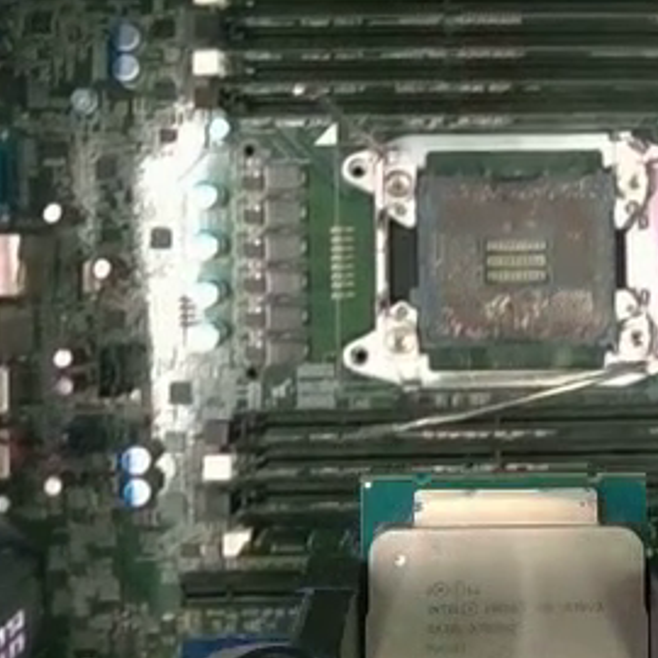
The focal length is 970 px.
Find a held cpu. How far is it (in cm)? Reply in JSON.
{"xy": [505, 644], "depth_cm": 14.4}
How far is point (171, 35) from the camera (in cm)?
29.2
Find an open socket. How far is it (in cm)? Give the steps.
Position in the image: (517, 259)
Endpoints: (511, 137), (514, 386)
Apparent span = sqrt((514 - 511)**2 + (386 - 137)**2) = 249 px
Actual span ~ 7.5 cm
Depth = focal length * actual span / apparent span = 970 * 7.5 / 249 = 29.2 cm
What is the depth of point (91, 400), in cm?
28.9
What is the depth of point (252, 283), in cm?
29.0
